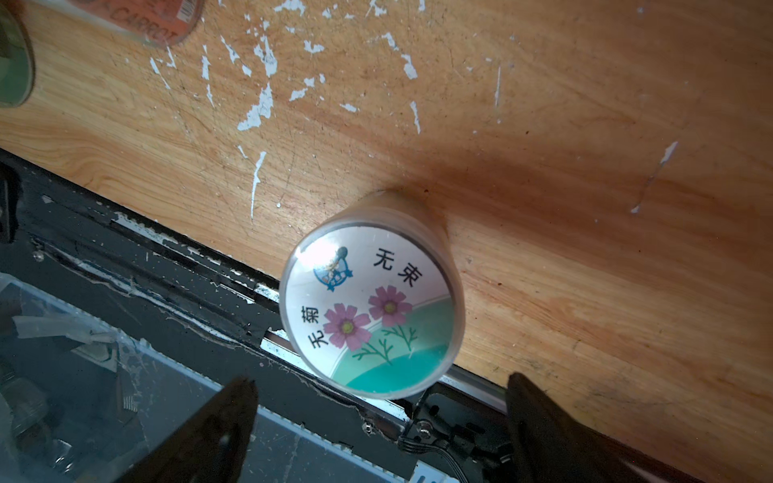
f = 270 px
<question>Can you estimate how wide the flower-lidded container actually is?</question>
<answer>Somewhere near 8.3 centimeters.</answer>
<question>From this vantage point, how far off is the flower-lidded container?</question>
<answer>Looks like 11.8 centimeters.</answer>
